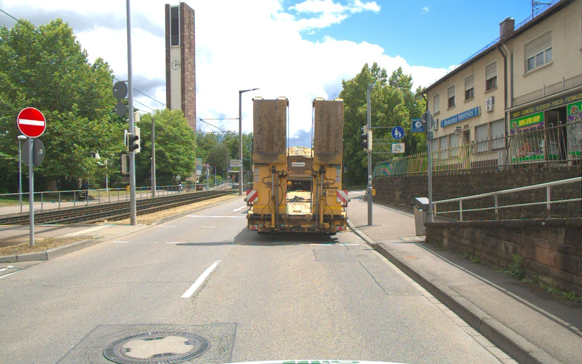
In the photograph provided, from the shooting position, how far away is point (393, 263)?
9.06 metres

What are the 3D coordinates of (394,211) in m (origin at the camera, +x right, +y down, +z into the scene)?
(4.24, 1.33, 21.01)

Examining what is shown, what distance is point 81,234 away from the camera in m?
13.2

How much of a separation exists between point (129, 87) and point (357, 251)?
32.1 ft

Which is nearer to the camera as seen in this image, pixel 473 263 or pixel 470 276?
pixel 470 276

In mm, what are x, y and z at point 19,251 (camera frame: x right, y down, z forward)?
(-5420, 1359, 9594)

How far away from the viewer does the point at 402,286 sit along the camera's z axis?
23.4ft

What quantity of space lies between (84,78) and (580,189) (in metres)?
36.8

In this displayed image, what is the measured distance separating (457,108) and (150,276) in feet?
90.6

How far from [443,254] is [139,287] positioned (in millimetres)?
5575

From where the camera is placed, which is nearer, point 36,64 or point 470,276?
point 470,276

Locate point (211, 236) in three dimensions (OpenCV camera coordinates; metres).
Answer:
(-2.34, 1.52, 13.55)

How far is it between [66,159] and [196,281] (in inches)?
1311

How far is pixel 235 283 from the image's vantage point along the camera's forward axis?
7273mm

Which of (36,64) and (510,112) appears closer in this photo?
(510,112)

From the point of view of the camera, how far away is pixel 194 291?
22.1 ft

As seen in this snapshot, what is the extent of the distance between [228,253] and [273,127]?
3246 millimetres

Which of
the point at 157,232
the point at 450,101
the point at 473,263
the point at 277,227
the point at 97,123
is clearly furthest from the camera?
the point at 97,123

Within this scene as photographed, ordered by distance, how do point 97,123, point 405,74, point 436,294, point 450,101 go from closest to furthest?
1. point 436,294
2. point 450,101
3. point 97,123
4. point 405,74

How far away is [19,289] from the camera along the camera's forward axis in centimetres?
698

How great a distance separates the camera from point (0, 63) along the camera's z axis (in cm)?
3488

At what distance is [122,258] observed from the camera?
9.61 meters

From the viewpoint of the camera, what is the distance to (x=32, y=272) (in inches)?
321
